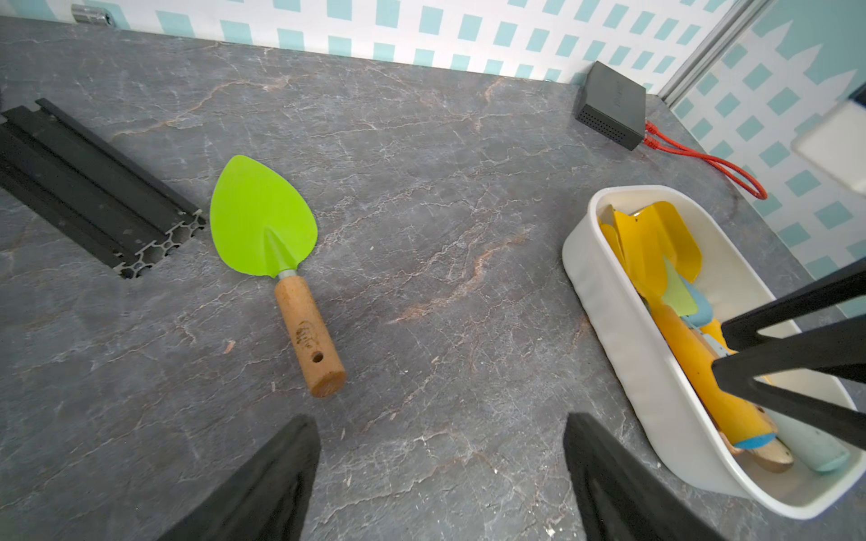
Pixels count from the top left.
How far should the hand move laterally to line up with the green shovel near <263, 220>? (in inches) My estimate is 5.6 in to the left.
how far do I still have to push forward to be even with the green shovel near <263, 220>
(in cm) 17.2 cm ahead.
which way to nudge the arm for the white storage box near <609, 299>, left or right Confirmed: right.
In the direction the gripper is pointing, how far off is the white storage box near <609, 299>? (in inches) Around 6.2 in to go.
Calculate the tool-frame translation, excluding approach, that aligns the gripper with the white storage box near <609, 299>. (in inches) The gripper should go 5.8 in to the right and 2.3 in down.
